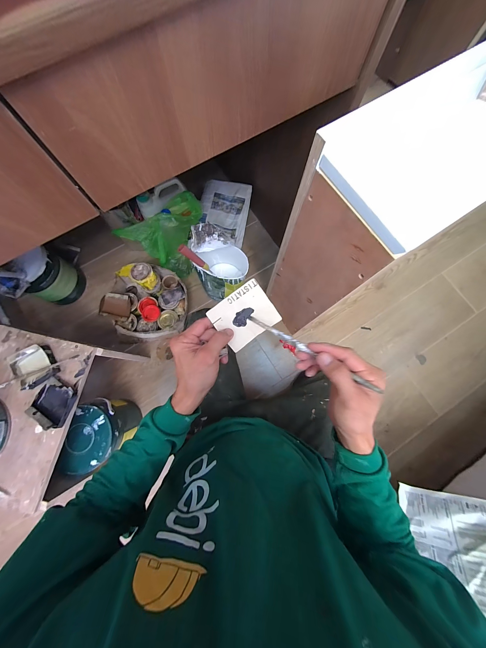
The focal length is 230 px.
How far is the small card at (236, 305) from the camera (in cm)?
34.6
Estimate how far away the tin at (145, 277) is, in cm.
77.2
